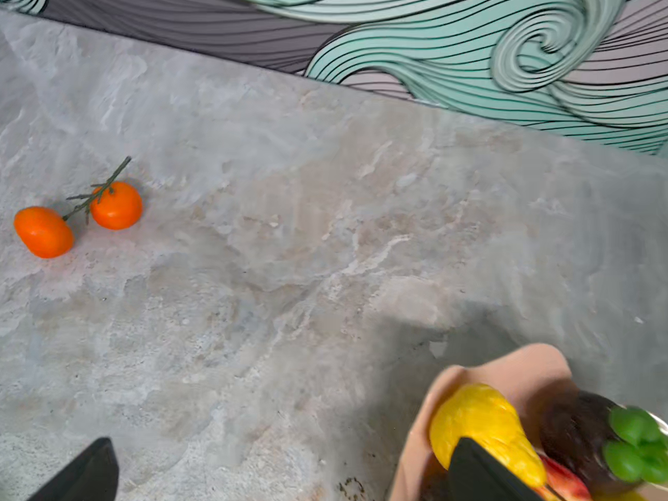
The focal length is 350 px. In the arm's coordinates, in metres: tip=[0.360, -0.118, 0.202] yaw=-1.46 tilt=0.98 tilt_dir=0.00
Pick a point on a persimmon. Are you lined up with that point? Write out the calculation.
Persimmon: at (42, 229)
Where the gripper would land if it went straight down: (237, 457)
Offset right in the picture ≈ -0.160 m
Offset up in the picture ≈ 0.146 m
Picture right, in the arm's axes = (cos(yaw), sin(yaw)) = (cos(-1.46), sin(-1.46)) = (0.111, -0.994)
Picture up, in the arm's axes = (-sin(yaw), cos(yaw)) = (0.994, 0.111)
Move = offset right × picture right + offset up × picture up = -0.160 × (0.111, -0.994) + 0.146 × (0.994, 0.111) = (0.127, 0.175) m
New position = tip + move = (0.360, -0.118) + (0.127, 0.175) = (0.487, 0.057) m
Distance to move = √(0.127² + 0.175²) = 0.216 m
Lined up (within 0.02 m)? 0.216 ≥ 0.02, so no
